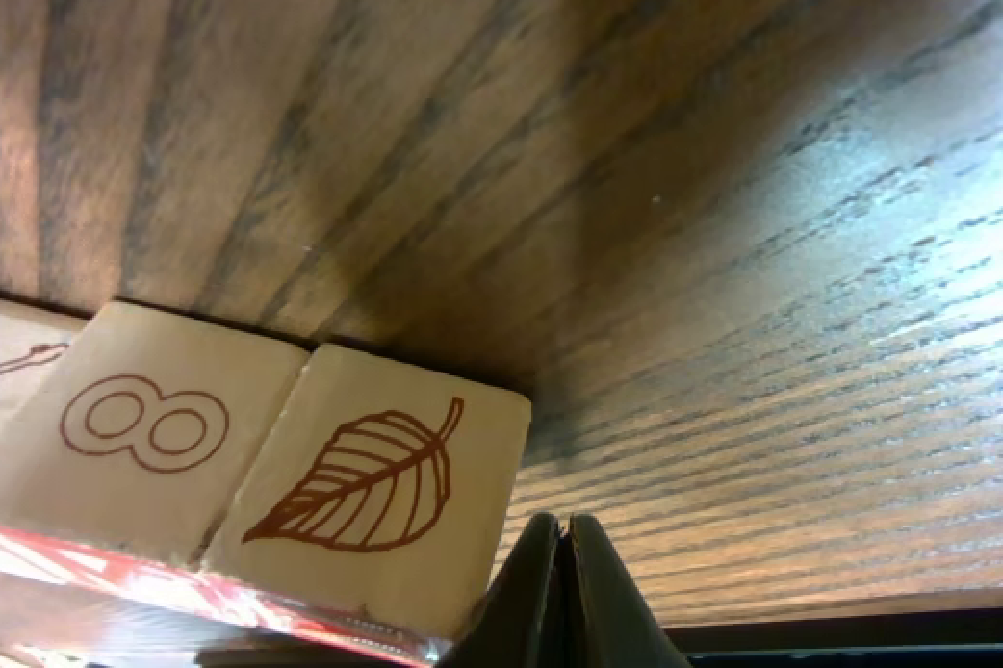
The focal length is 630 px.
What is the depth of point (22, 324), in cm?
9.0
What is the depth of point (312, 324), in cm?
8.3
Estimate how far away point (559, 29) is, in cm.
4.6
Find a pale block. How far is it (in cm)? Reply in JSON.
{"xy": [112, 466], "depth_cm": 7.5}
